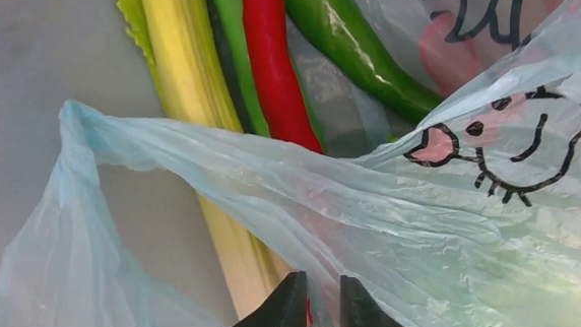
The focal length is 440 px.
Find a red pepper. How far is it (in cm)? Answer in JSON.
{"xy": [276, 81], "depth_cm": 18.9}
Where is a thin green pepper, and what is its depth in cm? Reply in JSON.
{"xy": [324, 12], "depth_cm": 20.0}
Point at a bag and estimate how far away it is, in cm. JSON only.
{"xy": [549, 220], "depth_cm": 16.4}
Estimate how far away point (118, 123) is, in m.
0.151
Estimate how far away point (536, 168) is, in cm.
16.0
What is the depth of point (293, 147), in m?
0.155
